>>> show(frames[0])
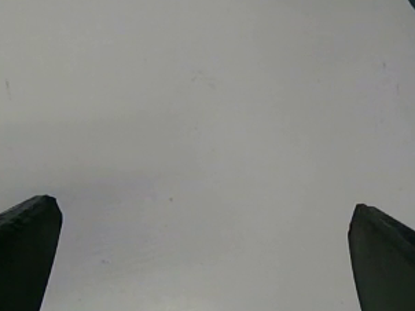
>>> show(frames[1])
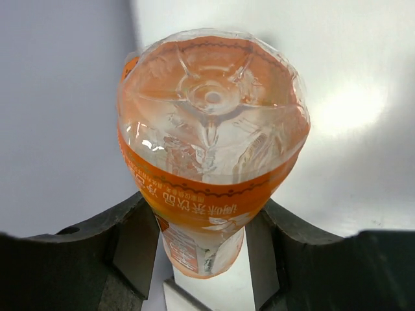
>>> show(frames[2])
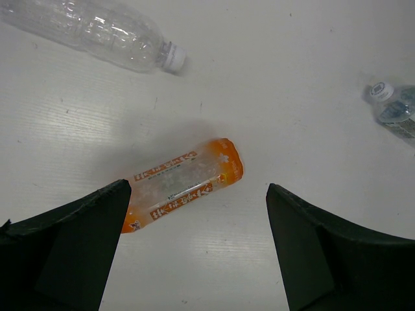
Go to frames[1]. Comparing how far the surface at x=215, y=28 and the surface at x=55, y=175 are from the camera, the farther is the surface at x=55, y=175.
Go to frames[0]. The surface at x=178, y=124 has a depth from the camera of 47.3 centimeters.
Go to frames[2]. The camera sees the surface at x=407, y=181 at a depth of 50.6 centimeters.
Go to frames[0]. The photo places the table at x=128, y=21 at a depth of 44.9 centimeters.
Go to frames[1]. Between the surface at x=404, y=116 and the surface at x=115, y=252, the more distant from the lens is the surface at x=404, y=116.
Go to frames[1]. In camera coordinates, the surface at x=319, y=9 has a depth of 26.2 centimeters.
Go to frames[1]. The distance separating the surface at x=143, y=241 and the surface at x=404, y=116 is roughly 23.6 centimeters.
